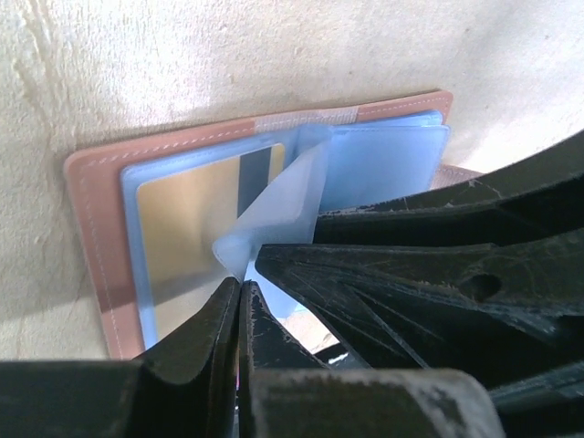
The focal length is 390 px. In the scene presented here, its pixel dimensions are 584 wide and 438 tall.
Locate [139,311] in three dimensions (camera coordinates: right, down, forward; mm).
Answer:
(-59, 36, 147)

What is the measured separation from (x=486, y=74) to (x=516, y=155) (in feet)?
0.31

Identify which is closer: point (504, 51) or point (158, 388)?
point (158, 388)

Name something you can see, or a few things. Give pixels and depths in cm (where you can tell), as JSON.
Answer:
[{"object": "yellowish-gold credit card", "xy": [183, 219], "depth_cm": 13.5}, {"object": "card holder", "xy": [91, 237], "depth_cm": 11.8}, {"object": "pale blue transparent plastic sleeve", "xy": [279, 195]}]

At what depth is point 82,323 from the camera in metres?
0.14

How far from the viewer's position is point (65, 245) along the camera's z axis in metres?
0.11

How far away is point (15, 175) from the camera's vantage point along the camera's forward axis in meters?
0.10

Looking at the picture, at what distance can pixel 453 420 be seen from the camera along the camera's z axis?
1.23 inches

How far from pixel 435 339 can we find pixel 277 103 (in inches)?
3.55

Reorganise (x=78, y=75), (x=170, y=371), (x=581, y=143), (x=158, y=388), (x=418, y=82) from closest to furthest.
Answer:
(x=158, y=388), (x=170, y=371), (x=78, y=75), (x=581, y=143), (x=418, y=82)

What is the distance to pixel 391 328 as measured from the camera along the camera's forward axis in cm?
13.0

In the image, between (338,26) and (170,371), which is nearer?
(170,371)

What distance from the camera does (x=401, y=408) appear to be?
32mm

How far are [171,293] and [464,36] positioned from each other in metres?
0.16

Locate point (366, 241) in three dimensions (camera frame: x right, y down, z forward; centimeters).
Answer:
(2.6, 0.8, 14.2)

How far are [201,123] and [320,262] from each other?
0.06 metres

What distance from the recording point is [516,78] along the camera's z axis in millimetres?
210

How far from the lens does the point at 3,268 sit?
106 millimetres
